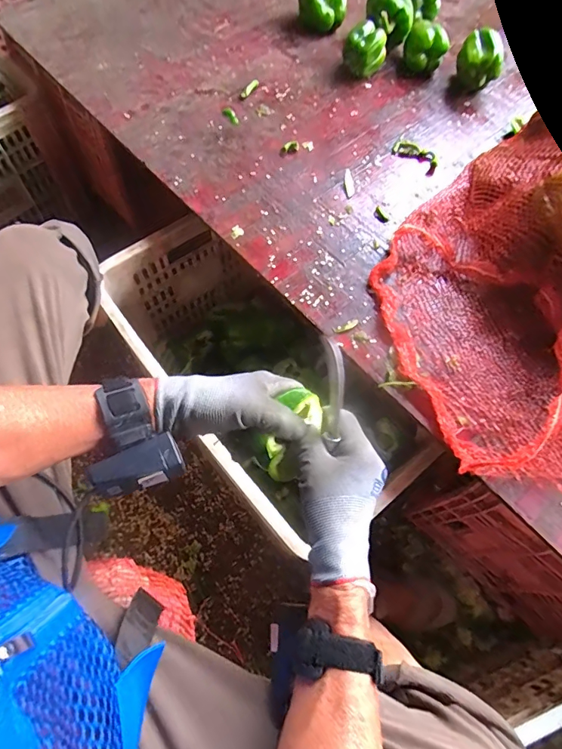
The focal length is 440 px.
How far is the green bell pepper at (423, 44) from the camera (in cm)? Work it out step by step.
Opposite edges: (426, 19), (426, 76)
Real size ≈ 9.7 cm
Size in pixels = 76 − 19 = 57 px
Distance from the camera = focal length × real size / size in pixels = 440 × 9.7 / 57 = 74.9 cm
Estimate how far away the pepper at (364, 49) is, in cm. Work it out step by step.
Opposite edges: (365, 19), (365, 79)
Real size ≈ 10.0 cm
Size in pixels = 79 − 19 = 60 px
Distance from the camera = focal length × real size / size in pixels = 440 × 10.0 / 60 = 73.3 cm
